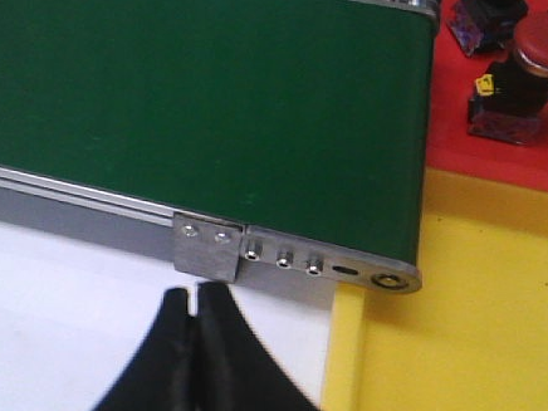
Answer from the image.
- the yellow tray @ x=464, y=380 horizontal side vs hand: right
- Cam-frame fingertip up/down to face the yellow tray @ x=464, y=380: down
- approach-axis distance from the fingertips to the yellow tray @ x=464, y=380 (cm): 15.8
